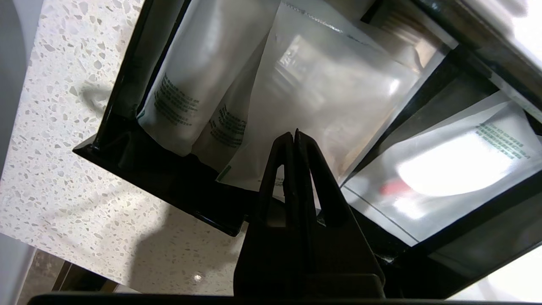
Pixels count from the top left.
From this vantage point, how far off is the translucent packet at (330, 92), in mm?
Roughly 122 mm from the viewpoint.
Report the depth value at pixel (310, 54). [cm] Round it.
It's 11 cm away.
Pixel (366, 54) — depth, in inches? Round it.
The camera is 4 in from pixel (366, 54).
